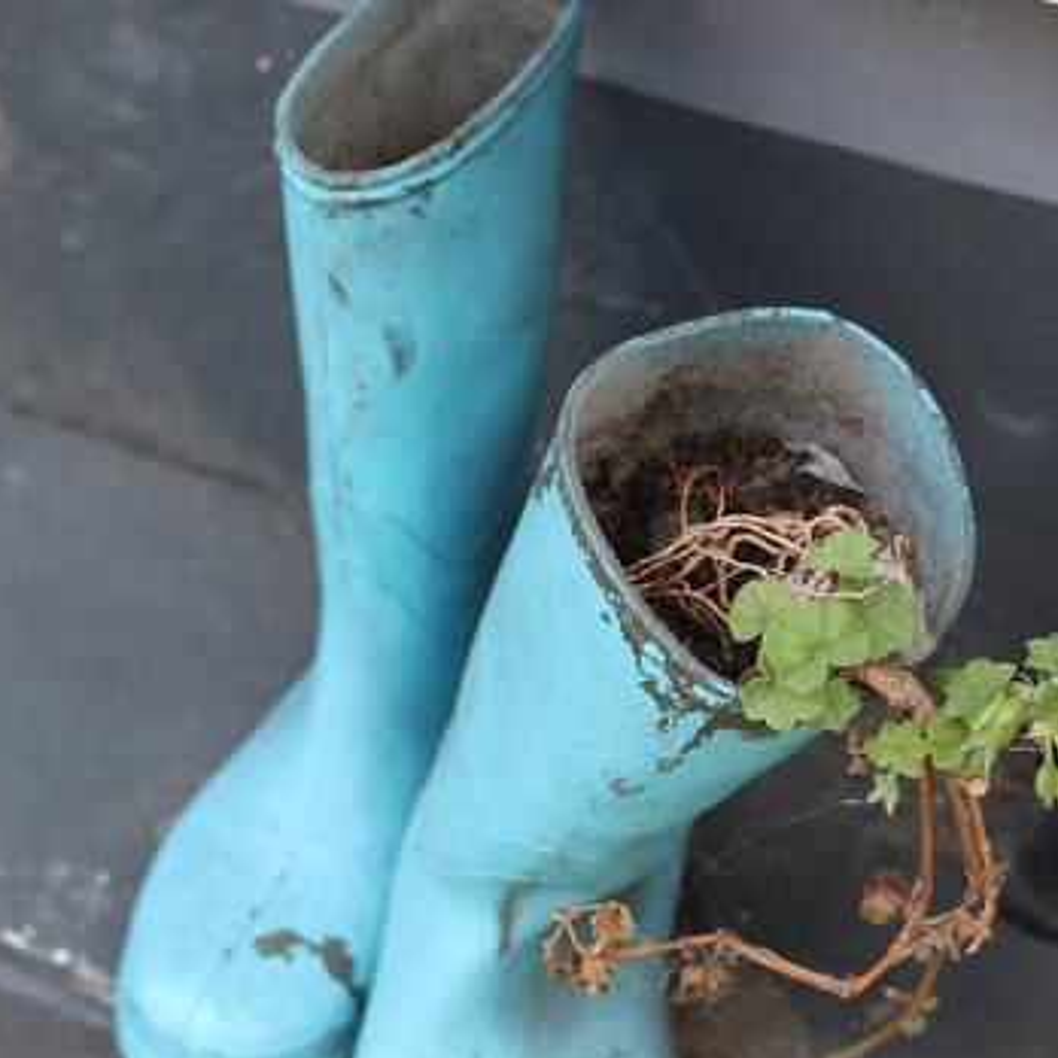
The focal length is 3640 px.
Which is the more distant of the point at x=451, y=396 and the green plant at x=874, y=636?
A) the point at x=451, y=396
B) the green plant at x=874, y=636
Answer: A)
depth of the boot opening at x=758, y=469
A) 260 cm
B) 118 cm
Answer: B)
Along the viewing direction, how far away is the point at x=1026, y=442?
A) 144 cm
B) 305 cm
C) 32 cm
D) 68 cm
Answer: A)
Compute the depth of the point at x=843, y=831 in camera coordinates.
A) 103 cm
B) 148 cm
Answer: B)
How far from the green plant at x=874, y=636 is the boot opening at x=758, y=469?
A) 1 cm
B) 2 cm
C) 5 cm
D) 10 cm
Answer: D)
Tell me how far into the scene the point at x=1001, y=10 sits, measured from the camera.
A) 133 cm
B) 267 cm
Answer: A)
